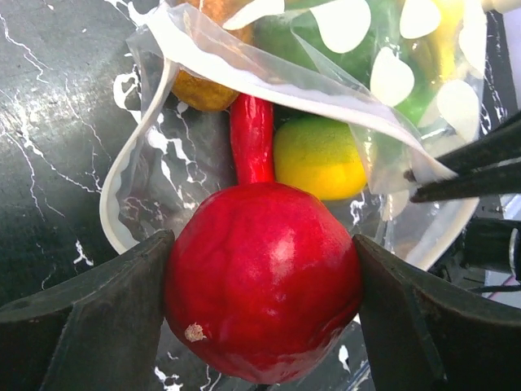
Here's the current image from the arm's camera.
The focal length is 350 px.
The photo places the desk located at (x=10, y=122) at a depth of 17.6cm.
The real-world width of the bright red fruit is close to 6.1cm.
